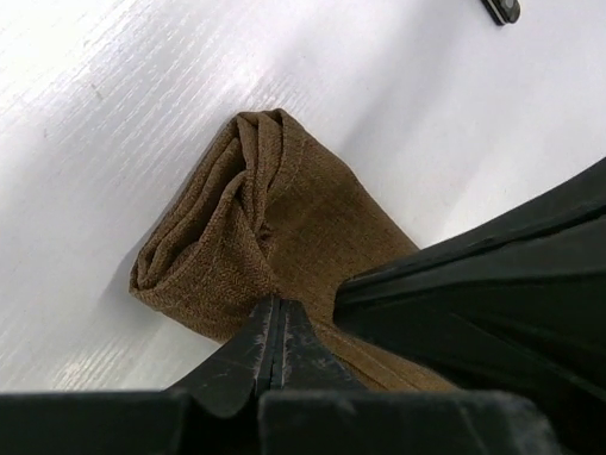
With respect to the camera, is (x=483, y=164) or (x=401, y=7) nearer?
(x=401, y=7)

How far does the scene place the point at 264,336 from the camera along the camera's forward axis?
10.5 cm

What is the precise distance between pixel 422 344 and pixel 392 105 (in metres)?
0.129

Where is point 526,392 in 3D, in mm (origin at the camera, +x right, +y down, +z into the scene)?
(60, 44, 122)

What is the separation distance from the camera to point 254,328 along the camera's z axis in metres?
0.112

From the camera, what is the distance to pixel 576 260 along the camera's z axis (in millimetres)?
97

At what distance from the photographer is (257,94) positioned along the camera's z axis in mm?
181

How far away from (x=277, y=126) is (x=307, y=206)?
0.105 feet

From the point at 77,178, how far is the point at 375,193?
129mm

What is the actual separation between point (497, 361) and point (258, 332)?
6.3 centimetres

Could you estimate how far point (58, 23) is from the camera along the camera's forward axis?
14.2 centimetres

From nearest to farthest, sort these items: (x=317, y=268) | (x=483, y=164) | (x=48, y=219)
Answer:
(x=48, y=219)
(x=317, y=268)
(x=483, y=164)

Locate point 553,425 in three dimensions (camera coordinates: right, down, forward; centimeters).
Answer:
(6.8, 5.4, 12.3)

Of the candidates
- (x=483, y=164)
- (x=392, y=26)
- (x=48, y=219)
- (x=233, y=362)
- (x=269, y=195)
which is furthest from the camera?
(x=483, y=164)

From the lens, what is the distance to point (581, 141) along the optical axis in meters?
0.323

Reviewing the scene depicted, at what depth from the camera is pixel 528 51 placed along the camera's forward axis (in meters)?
0.273

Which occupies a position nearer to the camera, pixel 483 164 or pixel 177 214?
pixel 177 214

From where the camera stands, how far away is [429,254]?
12.7 centimetres

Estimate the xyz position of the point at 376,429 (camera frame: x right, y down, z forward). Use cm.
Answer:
(0.5, 1.4, 3.2)

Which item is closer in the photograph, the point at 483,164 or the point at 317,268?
the point at 317,268

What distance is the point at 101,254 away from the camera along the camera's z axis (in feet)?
0.514

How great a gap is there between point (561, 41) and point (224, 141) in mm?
237

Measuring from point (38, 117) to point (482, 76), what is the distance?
214 mm
